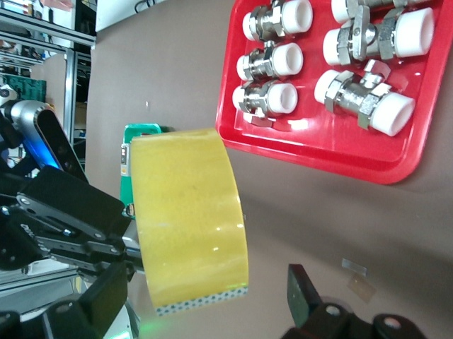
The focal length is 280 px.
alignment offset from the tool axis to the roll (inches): left 1; up 1
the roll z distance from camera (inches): 7
